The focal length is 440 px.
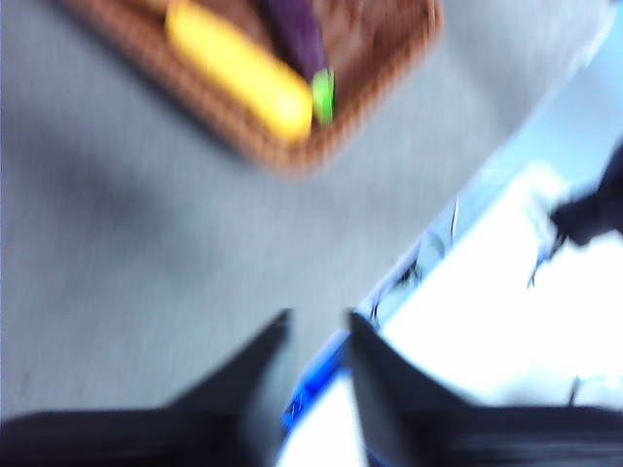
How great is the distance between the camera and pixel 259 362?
0.310 feet

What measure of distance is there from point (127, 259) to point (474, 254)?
0.340 meters

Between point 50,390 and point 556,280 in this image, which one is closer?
point 50,390

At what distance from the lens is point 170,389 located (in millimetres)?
349

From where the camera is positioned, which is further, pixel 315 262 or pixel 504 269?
pixel 504 269

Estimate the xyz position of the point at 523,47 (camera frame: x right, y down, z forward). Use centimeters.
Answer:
(27.3, -25.0, 59.4)

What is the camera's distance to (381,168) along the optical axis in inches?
18.49

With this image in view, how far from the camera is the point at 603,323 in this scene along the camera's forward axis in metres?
0.488

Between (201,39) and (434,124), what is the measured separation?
0.268 metres

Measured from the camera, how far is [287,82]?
0.406m

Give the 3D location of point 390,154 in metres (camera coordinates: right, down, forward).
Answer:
(0.078, -0.087, 0.479)

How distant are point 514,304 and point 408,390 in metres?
0.426

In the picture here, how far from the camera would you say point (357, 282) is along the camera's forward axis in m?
0.422

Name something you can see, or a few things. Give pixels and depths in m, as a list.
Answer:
- basket (243, 127): 0.377 m

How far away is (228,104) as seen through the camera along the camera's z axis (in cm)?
38.5

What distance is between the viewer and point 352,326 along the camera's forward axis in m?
0.119

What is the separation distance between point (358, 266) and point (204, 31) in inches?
10.05

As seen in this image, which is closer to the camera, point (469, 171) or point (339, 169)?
point (339, 169)
